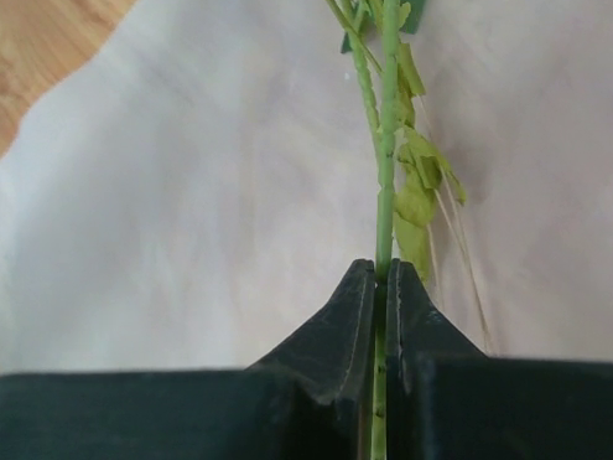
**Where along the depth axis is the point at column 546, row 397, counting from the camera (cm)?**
3.1 centimeters, roughly.

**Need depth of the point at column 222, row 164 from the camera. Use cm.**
Roughly 29.4 centimeters.

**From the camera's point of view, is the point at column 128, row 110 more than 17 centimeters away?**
yes

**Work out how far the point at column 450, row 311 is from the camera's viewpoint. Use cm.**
That's 22.4 centimeters.

